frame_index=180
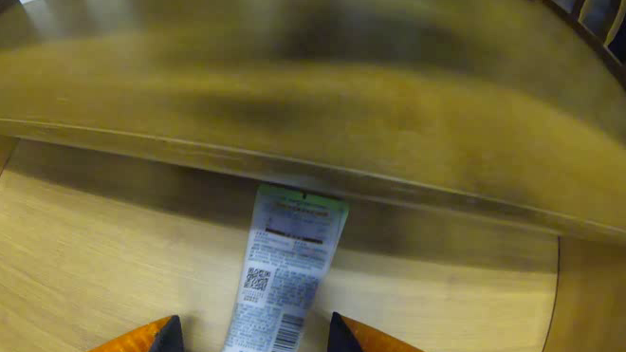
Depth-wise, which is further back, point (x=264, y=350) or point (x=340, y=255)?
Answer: point (x=340, y=255)
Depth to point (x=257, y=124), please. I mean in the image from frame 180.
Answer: about 7.9cm
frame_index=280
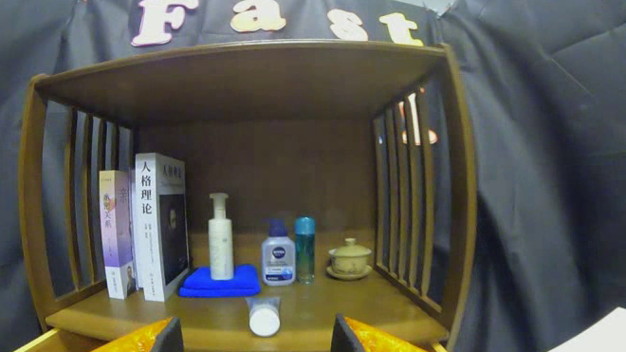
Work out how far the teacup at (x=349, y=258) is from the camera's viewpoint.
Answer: about 54.4cm
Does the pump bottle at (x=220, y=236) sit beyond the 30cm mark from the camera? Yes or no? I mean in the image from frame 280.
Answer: yes
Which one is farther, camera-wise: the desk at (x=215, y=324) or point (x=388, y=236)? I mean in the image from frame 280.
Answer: point (x=388, y=236)
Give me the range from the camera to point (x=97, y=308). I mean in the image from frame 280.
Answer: about 33.9cm
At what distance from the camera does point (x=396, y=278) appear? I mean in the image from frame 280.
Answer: about 50.9cm
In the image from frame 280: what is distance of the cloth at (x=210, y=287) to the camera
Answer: about 45.3cm
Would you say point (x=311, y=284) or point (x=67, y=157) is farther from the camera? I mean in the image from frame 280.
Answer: point (x=311, y=284)
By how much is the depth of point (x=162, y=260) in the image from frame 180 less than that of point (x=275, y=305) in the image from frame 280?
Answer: 19.8cm
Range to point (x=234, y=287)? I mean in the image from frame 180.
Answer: about 15.7cm
